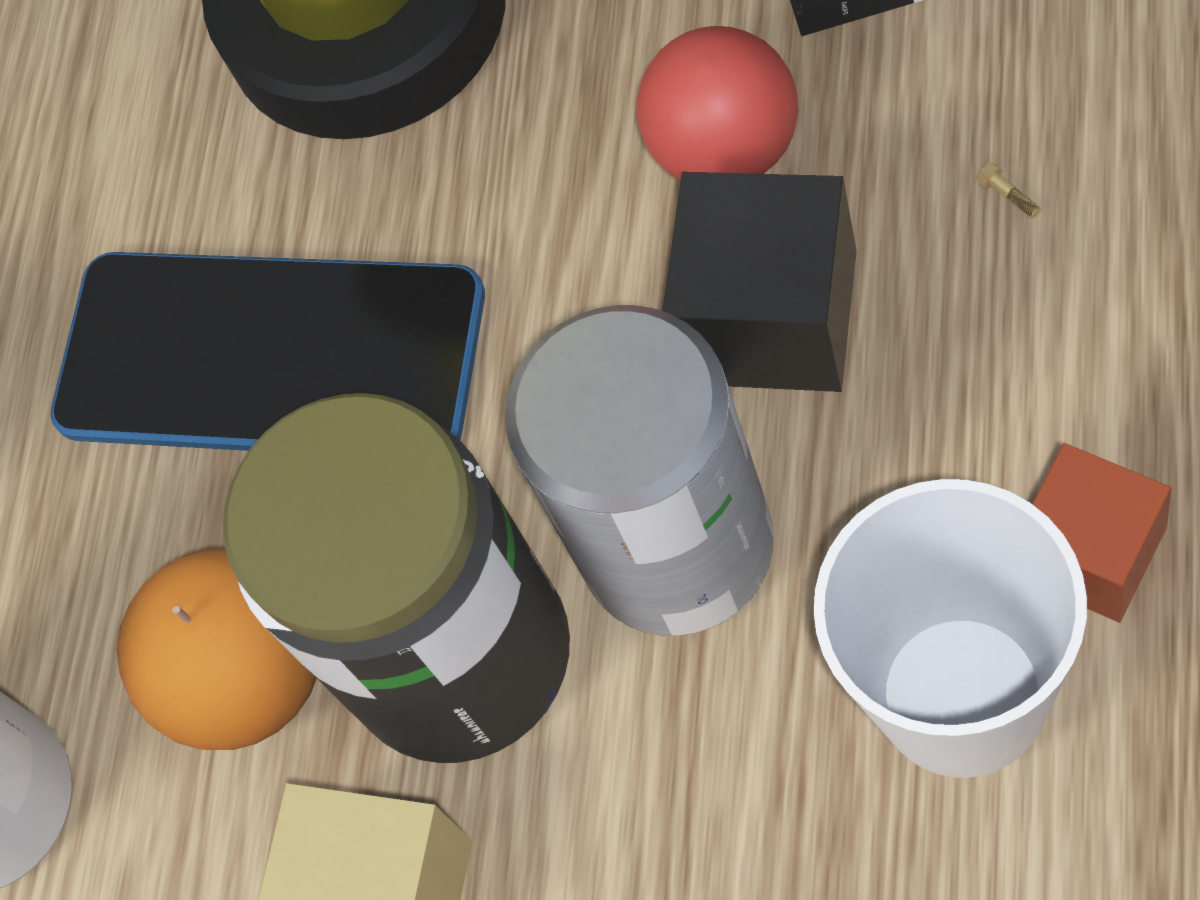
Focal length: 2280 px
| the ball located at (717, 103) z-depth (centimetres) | 77.4 |
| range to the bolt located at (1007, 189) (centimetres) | 79.4 |
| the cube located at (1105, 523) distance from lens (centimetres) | 70.9 |
